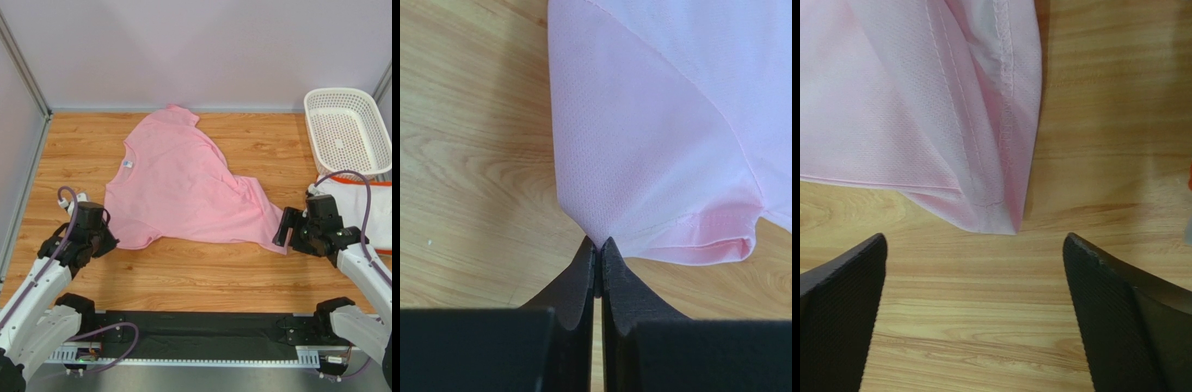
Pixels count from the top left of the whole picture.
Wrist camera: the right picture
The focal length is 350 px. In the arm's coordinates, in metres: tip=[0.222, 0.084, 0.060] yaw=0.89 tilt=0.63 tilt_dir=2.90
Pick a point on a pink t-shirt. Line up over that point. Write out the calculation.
Pink t-shirt: pixel (839, 98)
Where the gripper would land: (997, 208)
Gap right in the image ≈ -0.100 m
Gap up in the image ≈ 0.053 m
Image right, in the arm's axes = (cos(yaw), sin(yaw)) = (cos(0.89), sin(0.89)) = (0.629, 0.777)
Image up, in the arm's axes = (-sin(yaw), cos(yaw)) = (-0.777, 0.629)
Move = gap right × image right + gap up × image up = -0.100 × (0.629, 0.777) + 0.053 × (-0.777, 0.629) = (-0.104, -0.044) m
Target = tip + move = (0.222, 0.084) + (-0.104, -0.044) = (0.118, 0.040) m
Length of the move = √((-0.104)² + (-0.044)²) = 0.113 m
Lined up before moving (within 0.02 m)? 0.113 ≥ 0.02, so no
